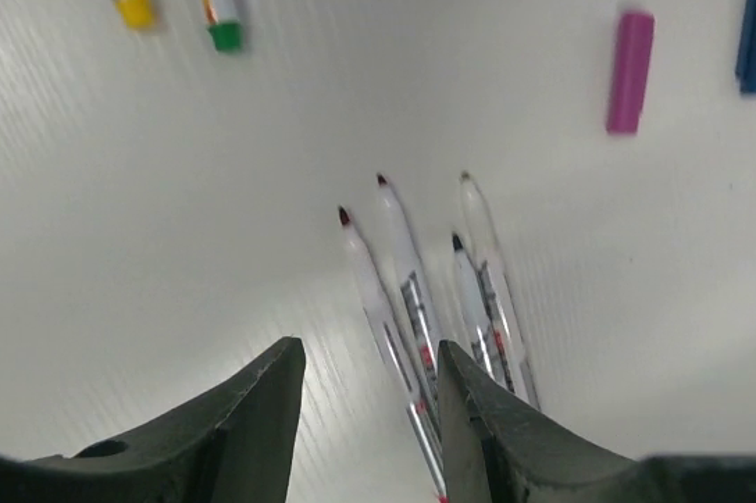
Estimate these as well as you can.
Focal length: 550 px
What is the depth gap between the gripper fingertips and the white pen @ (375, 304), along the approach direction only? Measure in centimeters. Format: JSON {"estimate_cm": 4.5}
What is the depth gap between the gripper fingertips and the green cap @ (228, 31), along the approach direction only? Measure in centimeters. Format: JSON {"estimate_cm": 9.1}
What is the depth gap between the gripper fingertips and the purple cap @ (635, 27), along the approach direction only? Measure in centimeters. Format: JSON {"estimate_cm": 11.1}
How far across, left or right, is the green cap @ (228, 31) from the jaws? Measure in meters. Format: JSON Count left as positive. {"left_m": 0.055}
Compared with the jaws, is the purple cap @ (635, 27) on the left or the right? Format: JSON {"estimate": "right"}
